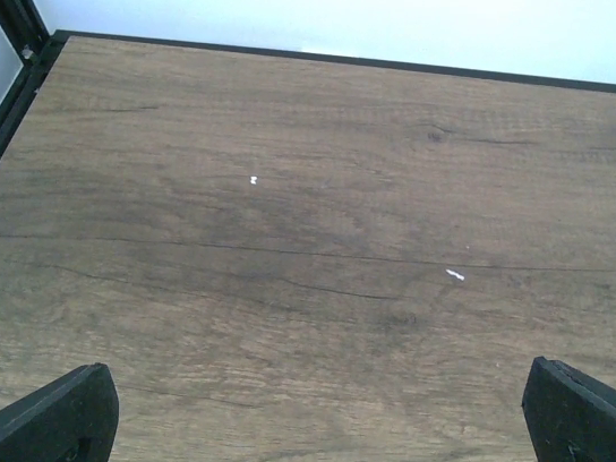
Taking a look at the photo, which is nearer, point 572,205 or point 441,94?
point 572,205

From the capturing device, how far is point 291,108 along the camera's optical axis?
16.84 inches

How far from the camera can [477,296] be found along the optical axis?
336 millimetres

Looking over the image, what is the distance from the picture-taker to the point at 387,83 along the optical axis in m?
0.453

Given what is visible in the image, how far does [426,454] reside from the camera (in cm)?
27.8

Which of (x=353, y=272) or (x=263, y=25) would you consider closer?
(x=353, y=272)

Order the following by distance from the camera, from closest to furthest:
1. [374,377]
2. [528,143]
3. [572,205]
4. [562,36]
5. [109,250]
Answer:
[374,377] < [109,250] < [572,205] < [528,143] < [562,36]

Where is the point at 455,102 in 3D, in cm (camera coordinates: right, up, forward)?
(15.1, 13.1, 44.6)

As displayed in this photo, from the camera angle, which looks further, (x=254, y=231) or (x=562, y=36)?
(x=562, y=36)

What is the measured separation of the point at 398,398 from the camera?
0.968ft

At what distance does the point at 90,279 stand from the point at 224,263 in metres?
0.098

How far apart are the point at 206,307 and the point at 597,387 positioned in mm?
276

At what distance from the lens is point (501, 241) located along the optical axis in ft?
1.190

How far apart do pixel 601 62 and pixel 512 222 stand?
0.832ft

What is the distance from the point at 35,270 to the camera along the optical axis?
0.328 meters

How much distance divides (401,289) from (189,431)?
176mm

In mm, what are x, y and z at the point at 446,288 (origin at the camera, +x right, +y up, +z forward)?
(107, -44, 338)

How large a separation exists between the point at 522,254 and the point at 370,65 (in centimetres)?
25.4

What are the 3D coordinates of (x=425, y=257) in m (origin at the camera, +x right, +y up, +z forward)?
(0.093, -0.021, 0.351)

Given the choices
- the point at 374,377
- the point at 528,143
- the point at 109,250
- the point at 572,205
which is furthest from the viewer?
the point at 528,143

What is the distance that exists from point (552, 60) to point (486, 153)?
16.7 centimetres

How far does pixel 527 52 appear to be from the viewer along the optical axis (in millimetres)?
472

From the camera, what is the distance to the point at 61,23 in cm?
48.5
